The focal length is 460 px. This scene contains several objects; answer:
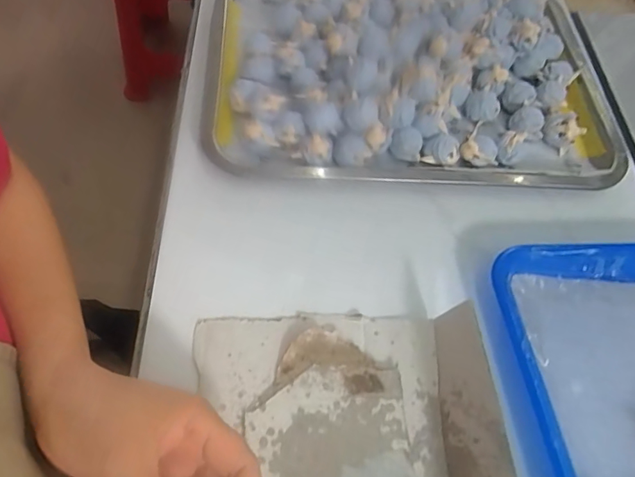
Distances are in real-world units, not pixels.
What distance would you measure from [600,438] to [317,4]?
1.421ft

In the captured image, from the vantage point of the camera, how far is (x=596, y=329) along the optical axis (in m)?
0.344

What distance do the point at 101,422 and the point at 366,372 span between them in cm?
16.6

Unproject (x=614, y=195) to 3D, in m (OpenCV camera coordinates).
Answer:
(0.239, -0.035, 0.404)

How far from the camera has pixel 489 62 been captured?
43.9 centimetres

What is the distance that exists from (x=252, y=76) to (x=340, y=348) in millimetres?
245

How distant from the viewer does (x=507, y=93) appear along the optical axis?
0.435 metres

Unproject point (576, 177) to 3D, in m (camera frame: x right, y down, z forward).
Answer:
(0.210, -0.051, 0.404)

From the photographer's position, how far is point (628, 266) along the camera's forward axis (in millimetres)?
365

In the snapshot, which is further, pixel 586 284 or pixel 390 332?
pixel 586 284

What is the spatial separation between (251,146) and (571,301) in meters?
0.265

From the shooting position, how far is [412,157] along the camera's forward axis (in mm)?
394

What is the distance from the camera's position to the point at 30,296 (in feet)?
0.871

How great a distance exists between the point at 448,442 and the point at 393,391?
4.2 cm

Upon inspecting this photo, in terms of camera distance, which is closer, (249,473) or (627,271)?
(249,473)

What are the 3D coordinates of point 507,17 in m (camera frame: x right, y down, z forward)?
(0.179, -0.213, 0.463)

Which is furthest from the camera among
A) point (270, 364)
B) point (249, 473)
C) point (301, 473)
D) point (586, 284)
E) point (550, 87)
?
point (550, 87)

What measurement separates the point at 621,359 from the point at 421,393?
0.457 feet

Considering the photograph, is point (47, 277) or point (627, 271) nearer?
point (47, 277)

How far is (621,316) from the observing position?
0.353m

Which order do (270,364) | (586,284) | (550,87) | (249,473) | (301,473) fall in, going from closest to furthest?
(249,473), (301,473), (270,364), (586,284), (550,87)

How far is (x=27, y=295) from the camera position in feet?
0.870

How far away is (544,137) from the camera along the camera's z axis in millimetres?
418
